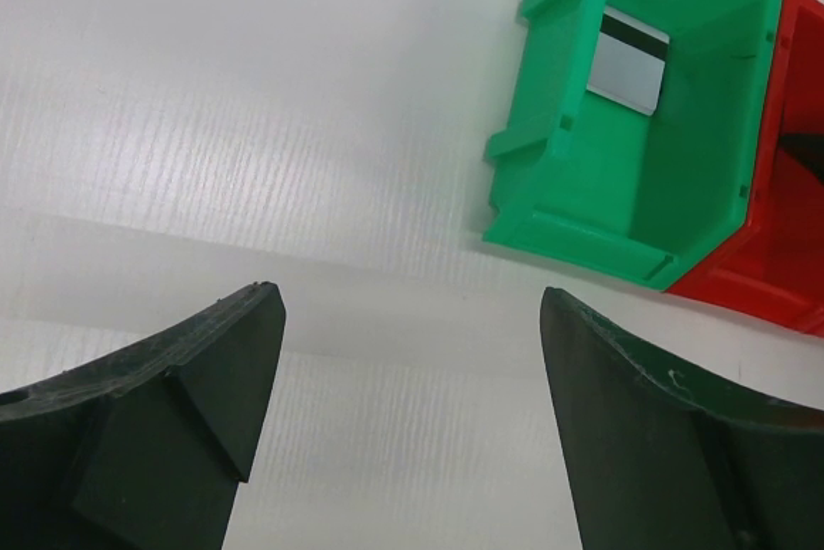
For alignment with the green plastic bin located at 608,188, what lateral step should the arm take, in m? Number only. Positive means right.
0.118
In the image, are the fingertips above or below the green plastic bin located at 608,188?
below
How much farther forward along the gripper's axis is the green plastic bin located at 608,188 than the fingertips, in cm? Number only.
16.4
